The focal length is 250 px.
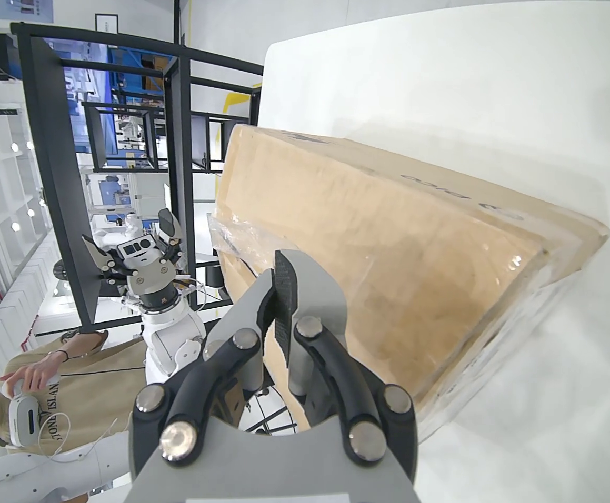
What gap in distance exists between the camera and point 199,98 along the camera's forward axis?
92.66 inches

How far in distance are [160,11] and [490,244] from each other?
378.2 cm

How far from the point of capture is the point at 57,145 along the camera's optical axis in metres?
0.579

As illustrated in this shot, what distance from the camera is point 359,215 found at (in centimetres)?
14.0

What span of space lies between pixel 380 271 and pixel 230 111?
2.098 m

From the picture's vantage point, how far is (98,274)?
876 mm

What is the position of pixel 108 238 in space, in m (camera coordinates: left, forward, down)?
(1.125, 1.347, -0.071)

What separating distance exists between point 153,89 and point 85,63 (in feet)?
8.574

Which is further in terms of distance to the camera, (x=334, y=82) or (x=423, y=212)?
(x=334, y=82)

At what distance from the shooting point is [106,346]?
2.848 ft

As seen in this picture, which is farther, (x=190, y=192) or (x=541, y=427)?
(x=190, y=192)

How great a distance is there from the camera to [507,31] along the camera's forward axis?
7.69 inches

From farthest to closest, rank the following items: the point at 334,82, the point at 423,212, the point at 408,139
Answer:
the point at 334,82
the point at 408,139
the point at 423,212

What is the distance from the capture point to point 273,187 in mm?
209

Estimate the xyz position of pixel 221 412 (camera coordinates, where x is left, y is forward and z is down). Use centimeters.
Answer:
(2.4, 7.0, 4.6)

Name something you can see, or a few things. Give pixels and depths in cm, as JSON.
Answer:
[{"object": "box", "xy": [377, 252], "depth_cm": 13.4}]

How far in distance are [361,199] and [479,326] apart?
0.081m

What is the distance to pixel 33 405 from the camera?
2.149 feet
